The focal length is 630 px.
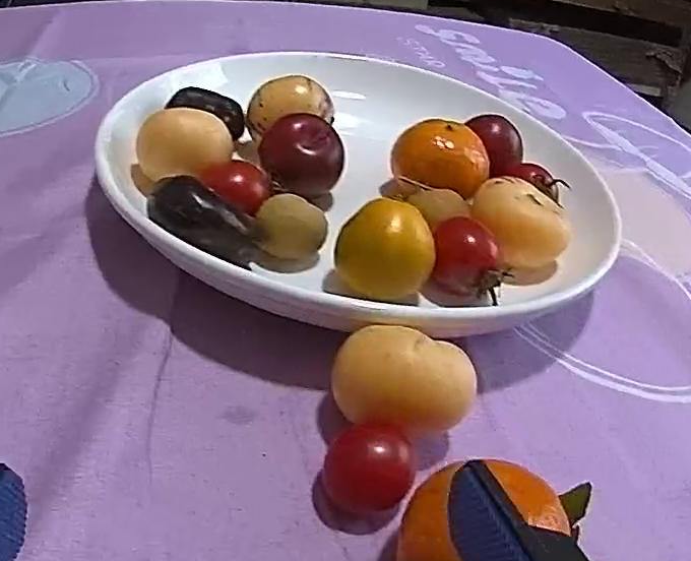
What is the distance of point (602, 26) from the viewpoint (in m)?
1.401

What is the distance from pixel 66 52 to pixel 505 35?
1.684 feet

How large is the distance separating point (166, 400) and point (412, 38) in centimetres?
52.7

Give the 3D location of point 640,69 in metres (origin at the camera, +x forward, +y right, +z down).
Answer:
(1.469, 0.803, -0.554)

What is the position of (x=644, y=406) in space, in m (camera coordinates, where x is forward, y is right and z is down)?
(0.239, 0.128, 0.050)

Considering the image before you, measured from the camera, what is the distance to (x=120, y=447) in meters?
0.181

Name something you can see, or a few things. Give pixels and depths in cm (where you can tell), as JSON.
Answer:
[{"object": "orange", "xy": [445, 551]}, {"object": "counter", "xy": [33, 322], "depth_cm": 21.6}, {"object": "plate", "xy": [580, 275]}]

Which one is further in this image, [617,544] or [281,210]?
[281,210]

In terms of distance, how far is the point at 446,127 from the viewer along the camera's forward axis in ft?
0.961

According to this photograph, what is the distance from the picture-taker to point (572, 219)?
12.09 inches

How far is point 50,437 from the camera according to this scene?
0.177 metres

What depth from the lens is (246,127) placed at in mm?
344

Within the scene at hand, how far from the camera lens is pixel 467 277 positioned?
0.790 feet

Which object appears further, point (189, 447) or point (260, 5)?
point (260, 5)

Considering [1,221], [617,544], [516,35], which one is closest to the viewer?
[617,544]

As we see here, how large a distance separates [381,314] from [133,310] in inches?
3.89

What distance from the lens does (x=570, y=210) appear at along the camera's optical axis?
0.313 meters

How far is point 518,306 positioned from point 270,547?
0.373 ft
